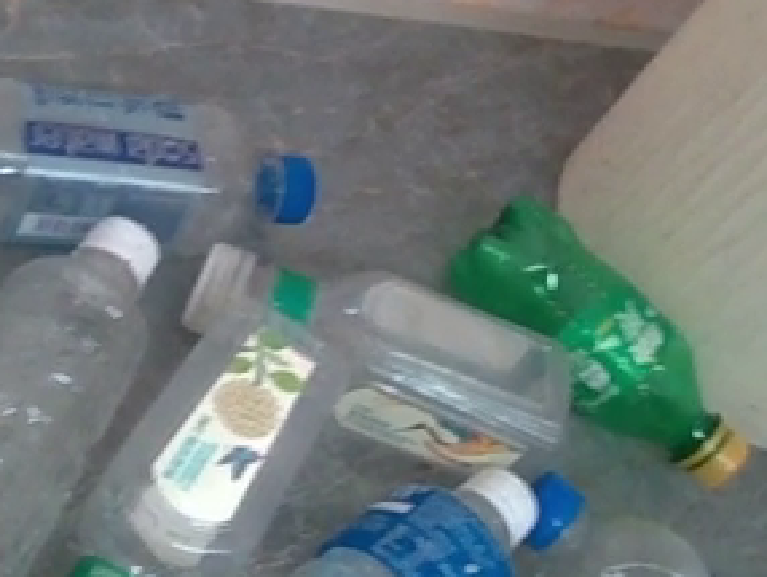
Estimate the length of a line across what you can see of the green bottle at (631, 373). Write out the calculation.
Real size ≈ 15.9 cm
Opposite edges: (483, 233), (734, 471)
Size in the image = sqrt((734 - 483)^2 + (471 - 233)^2) = 346 px
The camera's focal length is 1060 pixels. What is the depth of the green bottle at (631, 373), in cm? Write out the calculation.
Distance = focal length * real size / size in the image = 1060 * 15.9 / 346 = 48.7 cm
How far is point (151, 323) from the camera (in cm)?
45.6
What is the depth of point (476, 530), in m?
0.383
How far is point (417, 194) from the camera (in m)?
0.573
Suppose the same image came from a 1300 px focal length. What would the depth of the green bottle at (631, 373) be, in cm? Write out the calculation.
Distance = focal length * real size / size in the image = 1300 * 15.9 / 346 = 59.7 cm
